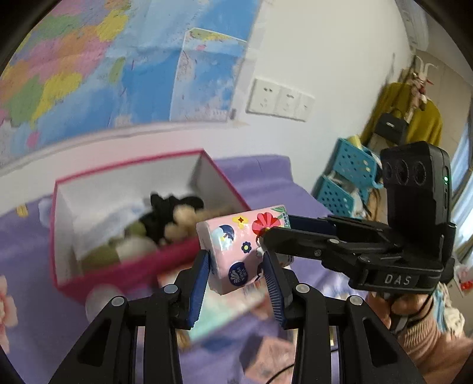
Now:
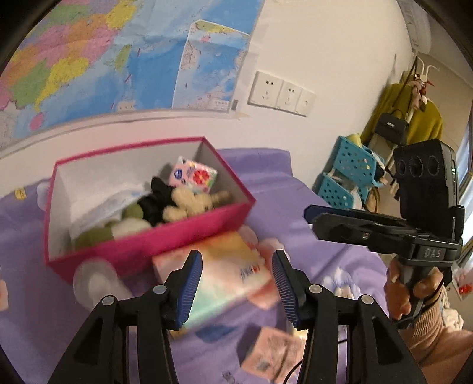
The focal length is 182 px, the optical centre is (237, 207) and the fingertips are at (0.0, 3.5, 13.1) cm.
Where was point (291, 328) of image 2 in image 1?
[291, 337]
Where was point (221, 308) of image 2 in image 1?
[224, 321]
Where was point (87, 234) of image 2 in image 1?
[92, 252]
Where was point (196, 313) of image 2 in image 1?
[200, 326]
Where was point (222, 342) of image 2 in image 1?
[226, 352]
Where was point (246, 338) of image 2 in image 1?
[249, 348]
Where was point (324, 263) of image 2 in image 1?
[323, 271]
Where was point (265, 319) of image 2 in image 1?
[267, 329]
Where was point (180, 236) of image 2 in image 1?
[183, 254]
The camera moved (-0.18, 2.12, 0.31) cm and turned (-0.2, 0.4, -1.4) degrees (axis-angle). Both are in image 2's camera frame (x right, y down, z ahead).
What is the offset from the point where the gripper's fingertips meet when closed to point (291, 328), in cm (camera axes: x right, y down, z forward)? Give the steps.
Match in image 1: (291, 337)
Lens distortion: too large to triangulate
Estimated depth ≈ 20.1 cm
Right of the camera ≈ 7.4 cm
Down from the camera ≈ 16.6 cm
From the fingertips = (right, down, depth) - fingertips = (7.4, 16.6, 20.1) - (0.0, 3.5, 13.1) = (7.4, 13.1, 7.0) cm
Between the fingers? no
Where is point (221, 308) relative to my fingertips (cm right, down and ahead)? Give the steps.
Match in image 1: (224, 321)
Lens distortion: too large to triangulate
Estimated depth ≈ 18.4 cm
Right of the camera ≈ -1.7 cm
Down from the camera ≈ 11.6 cm
From the fingertips = (right, down, depth) - fingertips = (-1.7, 11.6, 18.4) - (0.0, 3.5, 13.1) = (-1.7, 8.1, 5.3) cm
Between the fingers? no
